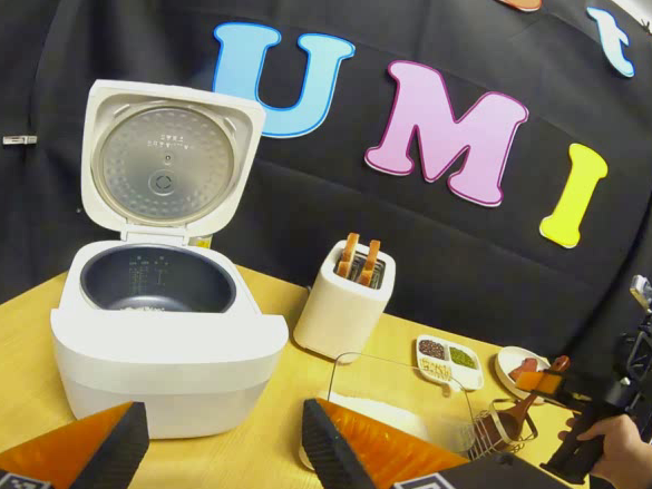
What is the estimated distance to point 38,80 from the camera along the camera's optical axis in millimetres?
627

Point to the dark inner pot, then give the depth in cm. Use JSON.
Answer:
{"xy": [157, 280], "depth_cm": 49.0}

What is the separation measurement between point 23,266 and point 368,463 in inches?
45.29

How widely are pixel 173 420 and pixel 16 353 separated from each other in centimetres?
27.9

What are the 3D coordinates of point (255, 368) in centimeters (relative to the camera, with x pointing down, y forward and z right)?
(12.2, 28.9, -5.6)

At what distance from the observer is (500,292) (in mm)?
848

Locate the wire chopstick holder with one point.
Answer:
(500, 428)

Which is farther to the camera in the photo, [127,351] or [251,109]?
[251,109]

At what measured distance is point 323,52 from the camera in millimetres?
688

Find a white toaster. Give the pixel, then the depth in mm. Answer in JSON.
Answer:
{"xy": [343, 305], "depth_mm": 544}

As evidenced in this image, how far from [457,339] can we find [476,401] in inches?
8.77

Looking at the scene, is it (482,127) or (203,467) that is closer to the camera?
(203,467)

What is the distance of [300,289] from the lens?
793 millimetres

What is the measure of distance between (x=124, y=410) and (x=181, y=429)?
23.4cm

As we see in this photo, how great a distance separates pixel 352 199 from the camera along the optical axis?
0.794m

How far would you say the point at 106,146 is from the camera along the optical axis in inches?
14.74

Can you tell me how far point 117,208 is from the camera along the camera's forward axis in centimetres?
42.8

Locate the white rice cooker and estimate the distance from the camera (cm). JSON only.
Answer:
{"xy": [168, 344], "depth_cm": 25.6}

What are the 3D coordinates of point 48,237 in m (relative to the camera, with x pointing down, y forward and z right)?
(-0.024, 0.796, -0.787)

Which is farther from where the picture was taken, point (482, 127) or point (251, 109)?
point (482, 127)

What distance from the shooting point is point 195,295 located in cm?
49.4
